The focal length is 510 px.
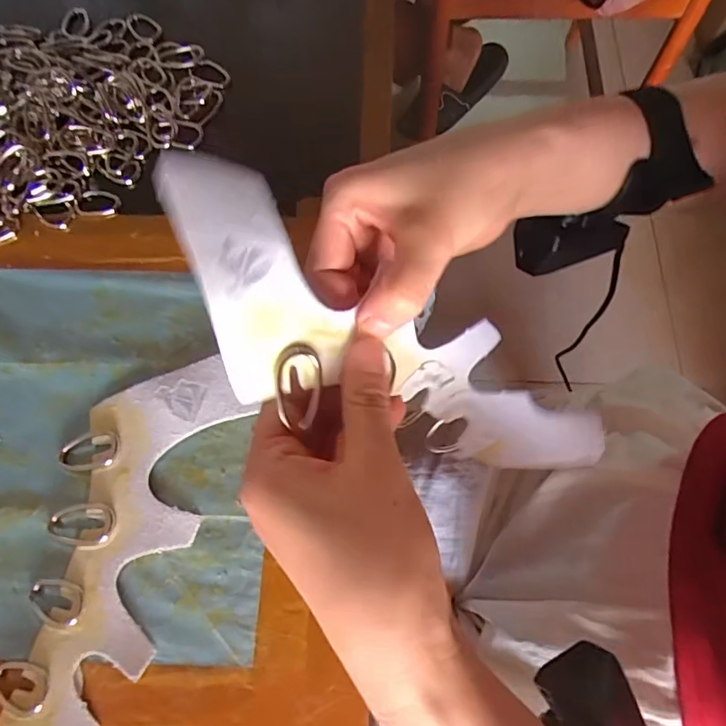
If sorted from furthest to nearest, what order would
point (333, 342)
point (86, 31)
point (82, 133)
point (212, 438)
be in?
point (86, 31)
point (82, 133)
point (212, 438)
point (333, 342)

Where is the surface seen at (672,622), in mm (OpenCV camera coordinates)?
(172, 145, 286)

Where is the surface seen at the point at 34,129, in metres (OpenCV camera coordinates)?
(-0.217, -0.154, 0.337)

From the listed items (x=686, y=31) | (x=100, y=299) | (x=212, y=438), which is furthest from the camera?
(x=686, y=31)

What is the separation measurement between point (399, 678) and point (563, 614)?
218 mm

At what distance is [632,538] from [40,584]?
0.33m

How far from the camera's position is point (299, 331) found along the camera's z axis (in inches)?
7.99

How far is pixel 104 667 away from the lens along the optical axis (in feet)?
0.76

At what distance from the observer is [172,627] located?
23.6 centimetres

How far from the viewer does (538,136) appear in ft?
0.71

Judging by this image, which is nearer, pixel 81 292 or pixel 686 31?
pixel 81 292

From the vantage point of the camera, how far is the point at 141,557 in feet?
0.81

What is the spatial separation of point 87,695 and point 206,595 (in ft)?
0.21

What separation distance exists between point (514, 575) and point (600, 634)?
0.264 feet

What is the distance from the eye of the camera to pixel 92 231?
320 millimetres

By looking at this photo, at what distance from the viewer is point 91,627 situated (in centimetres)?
23.4

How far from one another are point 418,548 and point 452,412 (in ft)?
0.32

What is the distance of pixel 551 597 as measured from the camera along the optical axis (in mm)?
348

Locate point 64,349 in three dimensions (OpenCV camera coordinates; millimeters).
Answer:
(-167, -8, 286)

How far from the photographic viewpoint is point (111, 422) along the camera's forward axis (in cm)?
26.8

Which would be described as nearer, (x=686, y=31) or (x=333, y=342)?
(x=333, y=342)

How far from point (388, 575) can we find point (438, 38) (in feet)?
3.57

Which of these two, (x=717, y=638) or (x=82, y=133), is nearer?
(x=717, y=638)
